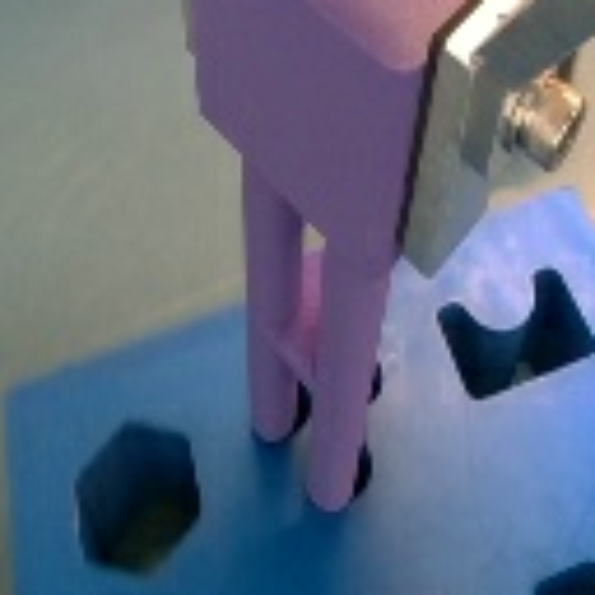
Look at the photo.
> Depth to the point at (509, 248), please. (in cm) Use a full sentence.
The camera is separated from the point at (509, 248) by 28.2 centimetres.
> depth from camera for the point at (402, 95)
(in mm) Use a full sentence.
From where the picture was taken, the point at (402, 95) is about 124 millimetres away.
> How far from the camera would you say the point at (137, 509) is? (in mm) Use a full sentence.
Seen from the camera, the point at (137, 509) lies at a depth of 279 millimetres.
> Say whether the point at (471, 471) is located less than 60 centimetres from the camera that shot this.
Yes
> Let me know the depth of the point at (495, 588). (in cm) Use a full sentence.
The estimated depth of the point at (495, 588) from the camera is 22.3 centimetres.
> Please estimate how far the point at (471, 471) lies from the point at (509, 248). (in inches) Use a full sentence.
In the real scene, the point at (471, 471) and the point at (509, 248) are separated by 2.9 inches, point to point.
